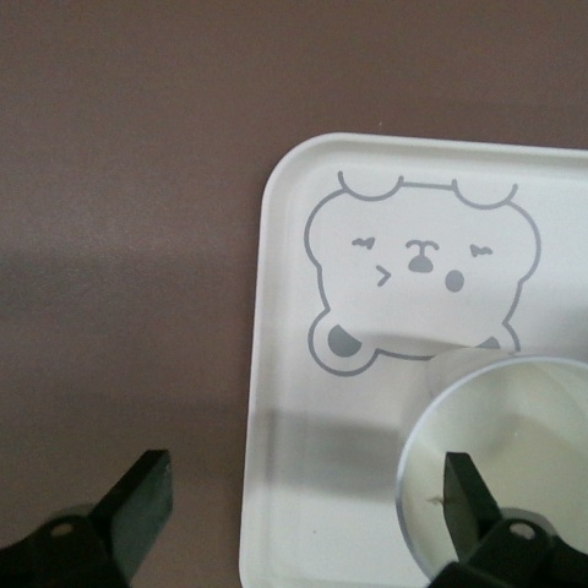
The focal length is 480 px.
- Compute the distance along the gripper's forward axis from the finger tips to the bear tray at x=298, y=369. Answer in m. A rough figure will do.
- 0.05 m
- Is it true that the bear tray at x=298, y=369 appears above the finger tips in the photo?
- yes
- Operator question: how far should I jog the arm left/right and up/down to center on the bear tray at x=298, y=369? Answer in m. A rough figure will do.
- 0.01 m left and 0.03 m up
